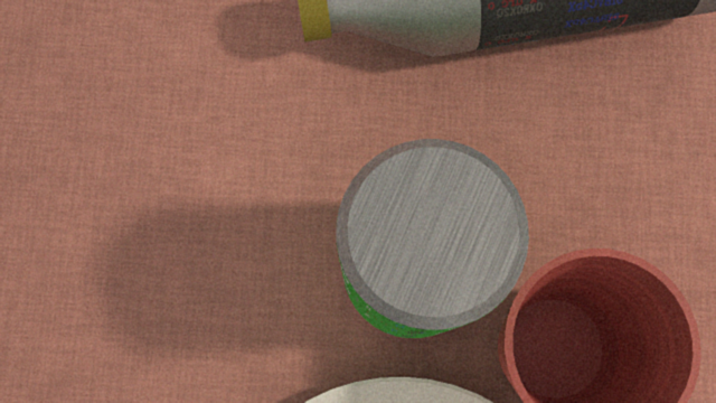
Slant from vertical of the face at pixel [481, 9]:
44 degrees
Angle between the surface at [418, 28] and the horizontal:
63 degrees
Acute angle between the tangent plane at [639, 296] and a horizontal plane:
82 degrees
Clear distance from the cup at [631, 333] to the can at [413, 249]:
0.006 m
